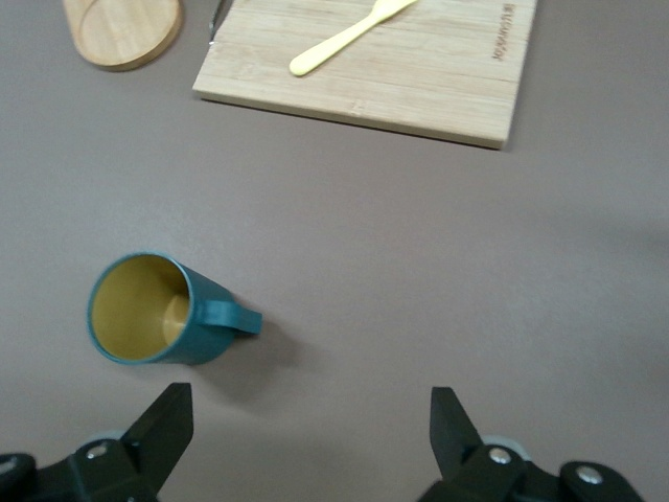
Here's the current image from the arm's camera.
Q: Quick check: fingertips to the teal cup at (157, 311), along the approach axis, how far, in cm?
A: 19.9 cm in the pointing direction.
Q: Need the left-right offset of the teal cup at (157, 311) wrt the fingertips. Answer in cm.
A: 15.3 cm left, approximately.
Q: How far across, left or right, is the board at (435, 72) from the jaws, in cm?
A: 10.6 cm right, approximately.
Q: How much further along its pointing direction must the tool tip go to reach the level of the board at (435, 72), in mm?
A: Roughly 254 mm ahead of the tips.
